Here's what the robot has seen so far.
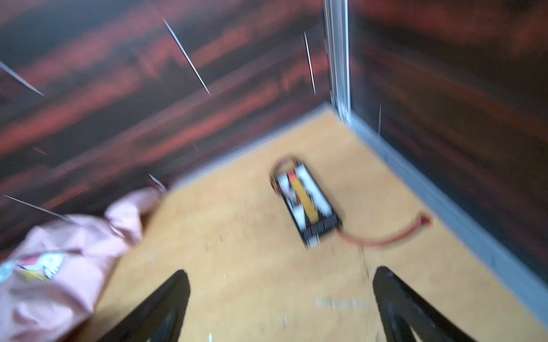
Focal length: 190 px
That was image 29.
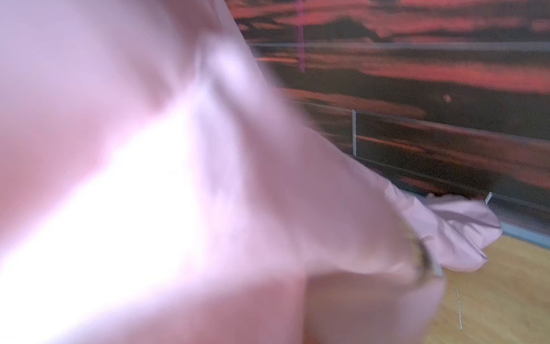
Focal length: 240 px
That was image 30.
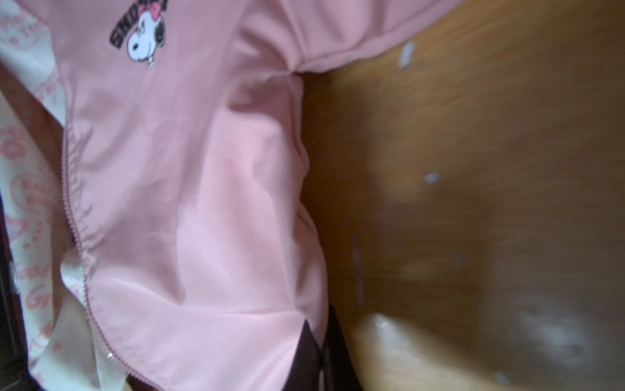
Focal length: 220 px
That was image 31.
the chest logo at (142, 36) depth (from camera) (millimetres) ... 139
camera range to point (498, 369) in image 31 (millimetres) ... 79
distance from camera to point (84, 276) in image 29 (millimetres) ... 353
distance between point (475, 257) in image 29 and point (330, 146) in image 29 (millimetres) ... 254
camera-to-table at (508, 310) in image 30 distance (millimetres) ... 331
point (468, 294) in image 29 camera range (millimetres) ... 213
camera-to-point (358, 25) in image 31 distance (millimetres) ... 79
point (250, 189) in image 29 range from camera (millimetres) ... 397
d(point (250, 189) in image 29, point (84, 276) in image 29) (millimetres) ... 334
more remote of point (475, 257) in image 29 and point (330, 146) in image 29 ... point (330, 146) in image 29
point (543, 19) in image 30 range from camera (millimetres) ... 247
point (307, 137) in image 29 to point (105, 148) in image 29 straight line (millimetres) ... 423
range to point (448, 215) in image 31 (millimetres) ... 82
